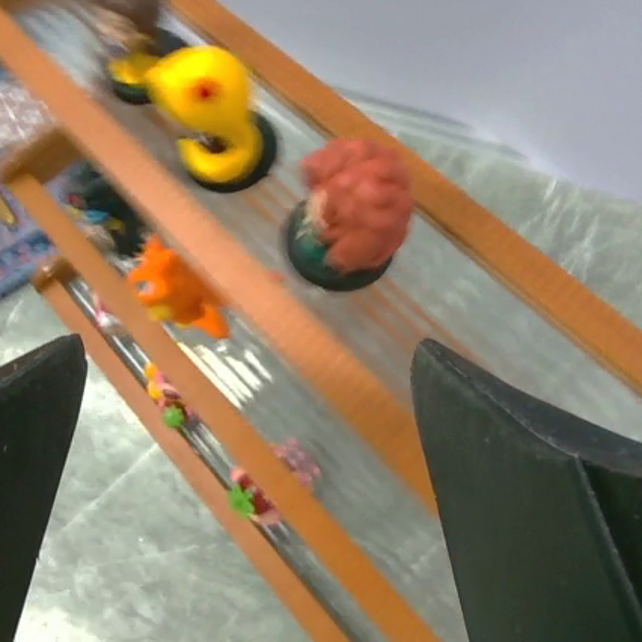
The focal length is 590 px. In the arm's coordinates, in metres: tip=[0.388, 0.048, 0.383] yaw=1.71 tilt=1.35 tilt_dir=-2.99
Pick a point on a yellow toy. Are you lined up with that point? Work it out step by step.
Yellow toy: at (198, 85)
Going straight down, the gripper lands at: (289, 478)
Offset right in the image ≈ -0.020 m
Offset up in the image ≈ 0.105 m
Image right, in the arm's axes = (cos(yaw), sin(yaw)) = (cos(1.71), sin(1.71)) = (-0.139, 0.990)
Image up, in the arm's axes = (-sin(yaw), cos(yaw)) = (-0.990, -0.139)
Move = offset right * image right + offset up * image up = -0.020 * (-0.139, 0.990) + 0.105 * (-0.990, -0.139) = (-0.101, -0.034) m
Target = tip + move = (0.388, 0.048) + (-0.101, -0.034) = (0.287, 0.014) m
Length of the move = sqrt((-0.101)^2 + (-0.034)^2) = 0.107 m
Lined up (within 0.02 m)? 0.107 >= 0.02, so no
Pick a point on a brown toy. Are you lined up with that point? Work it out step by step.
Brown toy: at (345, 234)
Going straight down, the gripper lands at: (289, 478)
Offset right in the image ≈ 0.029 m
Offset up in the image ≈ 0.051 m
Image right, in the arm's axes = (cos(yaw), sin(yaw)) = (cos(1.71), sin(1.71)) = (-0.139, 0.990)
Image up, in the arm's axes = (-sin(yaw), cos(yaw)) = (-0.990, -0.139)
Move = offset right * image right + offset up * image up = 0.029 * (-0.139, 0.990) + 0.051 * (-0.990, -0.139) = (-0.055, 0.022) m
Target = tip + move = (0.388, 0.048) + (-0.055, 0.022) = (0.333, 0.070) m
Length of the move = sqrt((-0.055)^2 + 0.022^2) = 0.059 m
Lined up (within 0.02 m)? 0.059 >= 0.02, so no
